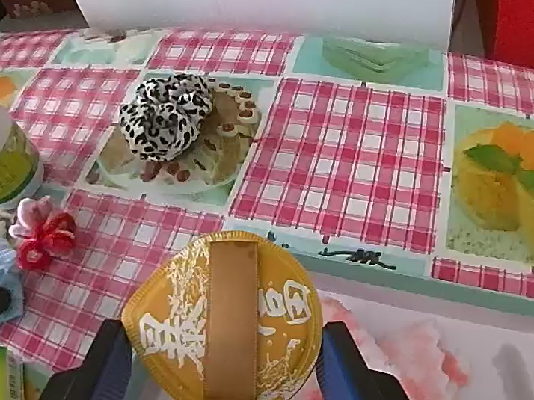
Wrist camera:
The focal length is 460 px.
Prompt: Width of the round gold packet please.
a) 5 centimeters
b) 7 centimeters
Response: a)

Prompt: How far away from the viewer does the round gold packet sit?
a) 11 centimeters
b) 21 centimeters
c) 38 centimeters
d) 70 centimeters
Response: a)

